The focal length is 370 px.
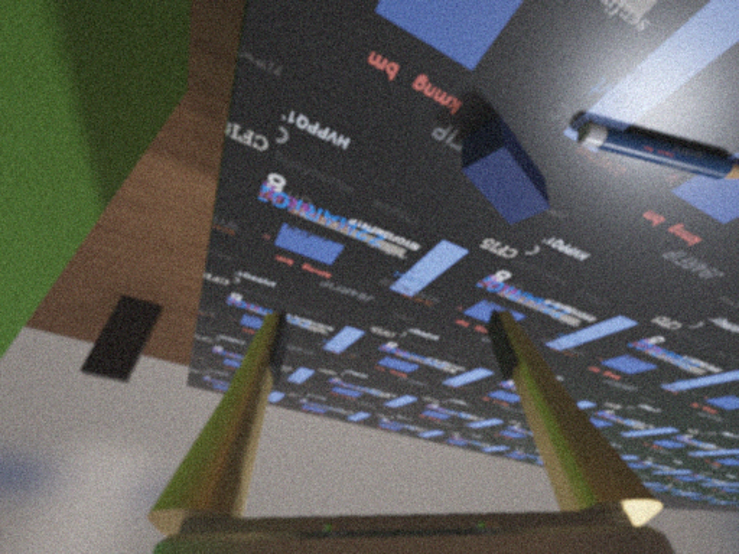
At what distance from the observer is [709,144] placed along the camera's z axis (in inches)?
7.96

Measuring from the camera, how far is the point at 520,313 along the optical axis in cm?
38.2

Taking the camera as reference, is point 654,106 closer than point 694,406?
Yes

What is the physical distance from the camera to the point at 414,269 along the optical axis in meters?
0.338

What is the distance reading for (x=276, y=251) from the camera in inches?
13.48

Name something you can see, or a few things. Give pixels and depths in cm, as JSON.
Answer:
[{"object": "marker", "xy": [656, 152], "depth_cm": 19.8}, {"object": "block", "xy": [504, 172], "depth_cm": 20.2}]

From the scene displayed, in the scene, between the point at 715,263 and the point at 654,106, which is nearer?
the point at 654,106

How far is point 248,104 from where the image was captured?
0.712 ft

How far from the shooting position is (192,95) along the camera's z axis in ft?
4.173

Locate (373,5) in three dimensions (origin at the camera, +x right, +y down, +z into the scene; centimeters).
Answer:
(0.2, -12.3, 16.7)

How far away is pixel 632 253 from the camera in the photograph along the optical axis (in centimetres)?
28.3

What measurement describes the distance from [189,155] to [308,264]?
1417mm

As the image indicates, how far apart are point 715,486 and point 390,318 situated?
1.319 meters

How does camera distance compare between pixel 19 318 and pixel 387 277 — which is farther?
pixel 19 318

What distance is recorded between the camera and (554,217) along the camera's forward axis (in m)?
0.262

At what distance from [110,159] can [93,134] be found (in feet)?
0.404

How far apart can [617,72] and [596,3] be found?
36 mm

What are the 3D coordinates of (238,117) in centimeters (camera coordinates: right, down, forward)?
(-8.0, -9.8, 22.5)
